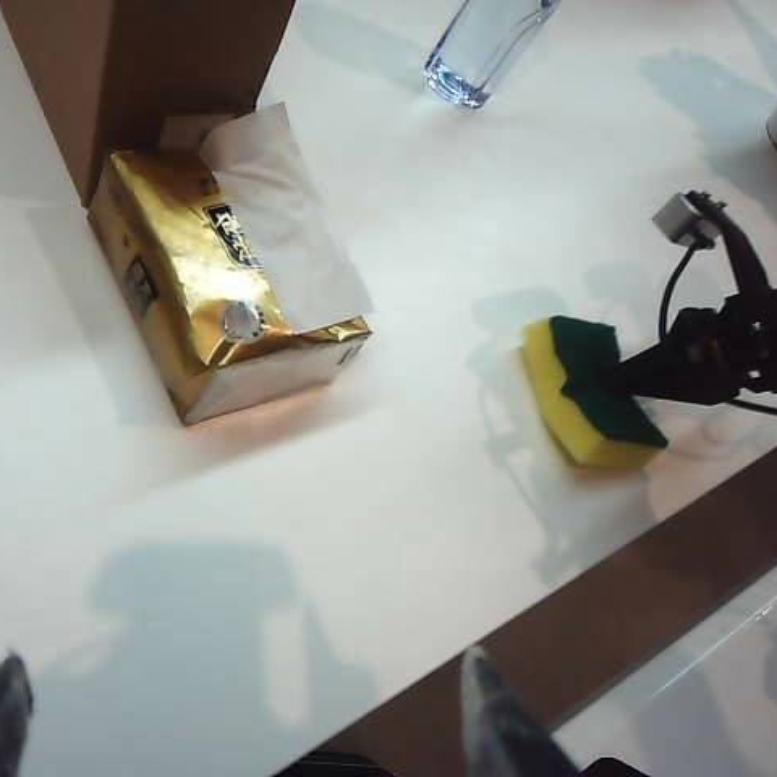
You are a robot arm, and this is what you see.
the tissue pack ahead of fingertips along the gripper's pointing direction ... 25.0 centimetres
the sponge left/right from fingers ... Right 19.0 centimetres
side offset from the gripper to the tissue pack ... Left 3.8 centimetres
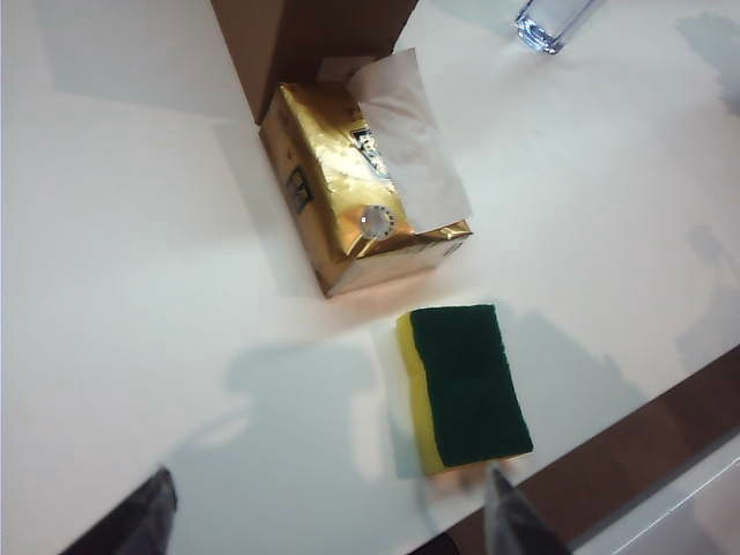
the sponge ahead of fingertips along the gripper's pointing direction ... 18.4 centimetres
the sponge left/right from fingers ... Right 6.4 centimetres
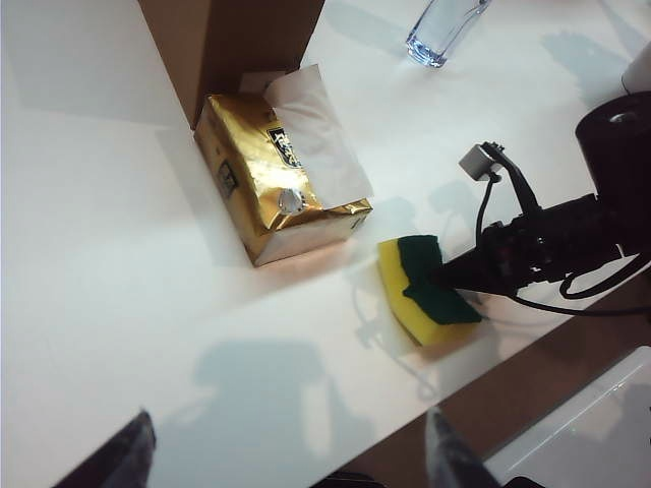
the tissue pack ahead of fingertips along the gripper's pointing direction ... 24.9 centimetres
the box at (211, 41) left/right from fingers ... Left 8.4 centimetres
